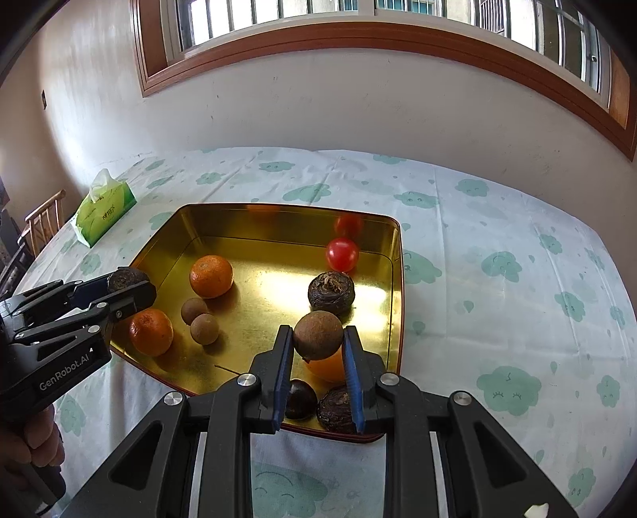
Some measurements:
**Question:** which one closer to camera, point x=358, y=301 or point x=421, y=406?
**Answer:** point x=421, y=406

**Question:** which one closer to camera, point x=490, y=364 or point x=310, y=477?
**Answer:** point x=310, y=477

**Question:** which one closer to camera, point x=203, y=235 or point x=370, y=478?
**Answer:** point x=370, y=478

**Question:** Compute the depth of point x=273, y=252 in camera coordinates. (Unit: cm)
**Answer:** 25.3

